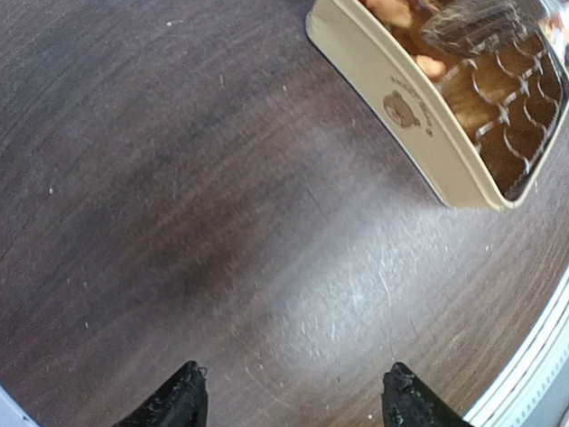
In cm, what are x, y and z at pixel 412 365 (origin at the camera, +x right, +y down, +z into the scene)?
(9.7, 11.5, 19.8)

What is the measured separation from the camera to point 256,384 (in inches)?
6.90

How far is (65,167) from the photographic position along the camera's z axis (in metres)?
0.153

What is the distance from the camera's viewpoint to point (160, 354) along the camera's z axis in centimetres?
16.4

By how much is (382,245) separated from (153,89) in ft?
0.578

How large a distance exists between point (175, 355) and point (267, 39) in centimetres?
21.0

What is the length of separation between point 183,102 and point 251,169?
59 mm

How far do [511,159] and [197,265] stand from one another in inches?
8.49

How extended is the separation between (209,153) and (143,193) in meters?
0.045

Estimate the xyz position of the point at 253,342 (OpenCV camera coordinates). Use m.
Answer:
(-0.019, 0.079, 0.175)

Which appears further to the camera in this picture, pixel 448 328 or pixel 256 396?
pixel 448 328

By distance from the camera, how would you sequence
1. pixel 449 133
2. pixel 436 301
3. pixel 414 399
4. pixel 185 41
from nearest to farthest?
pixel 414 399
pixel 449 133
pixel 185 41
pixel 436 301

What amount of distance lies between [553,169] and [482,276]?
16.3 cm

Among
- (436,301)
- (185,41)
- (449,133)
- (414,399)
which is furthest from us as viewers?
(436,301)

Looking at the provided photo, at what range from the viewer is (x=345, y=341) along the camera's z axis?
0.614 ft

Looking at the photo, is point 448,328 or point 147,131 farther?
point 448,328

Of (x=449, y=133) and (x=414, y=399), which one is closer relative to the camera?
(x=414, y=399)

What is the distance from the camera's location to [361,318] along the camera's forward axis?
189 mm

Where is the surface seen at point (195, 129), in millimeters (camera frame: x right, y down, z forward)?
(-52, -49, 169)

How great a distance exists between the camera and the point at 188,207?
0.553 ft

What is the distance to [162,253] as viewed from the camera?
165 millimetres

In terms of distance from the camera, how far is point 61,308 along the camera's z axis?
0.495 feet

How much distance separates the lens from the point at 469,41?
0.471 feet
